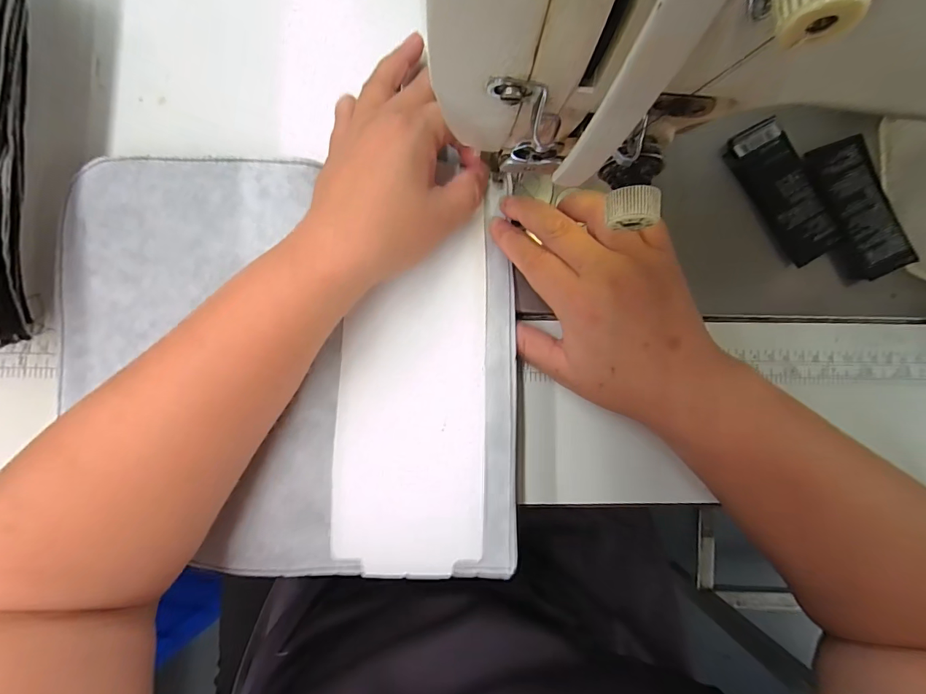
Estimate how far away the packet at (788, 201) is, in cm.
29.3
